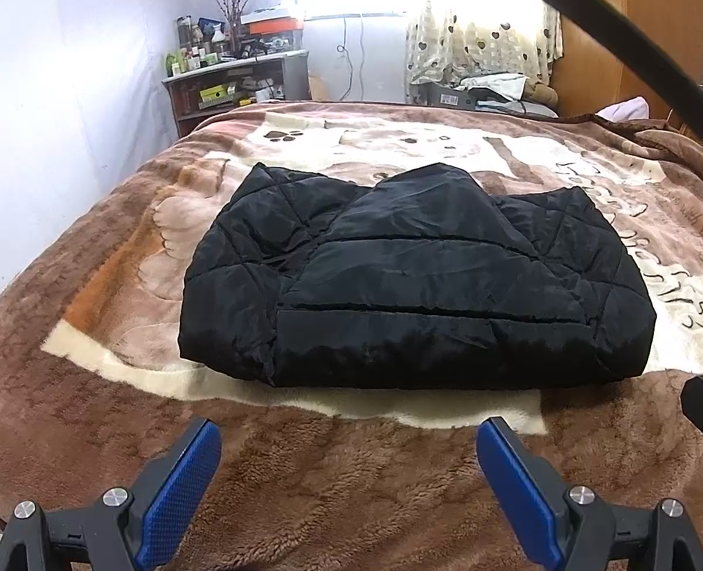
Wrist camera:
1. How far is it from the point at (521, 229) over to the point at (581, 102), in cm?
159 cm
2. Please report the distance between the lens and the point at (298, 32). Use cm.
166 cm
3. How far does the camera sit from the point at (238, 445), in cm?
27 cm
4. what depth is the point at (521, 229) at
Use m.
0.37 m
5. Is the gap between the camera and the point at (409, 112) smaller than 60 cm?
no
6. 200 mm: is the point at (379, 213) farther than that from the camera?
yes
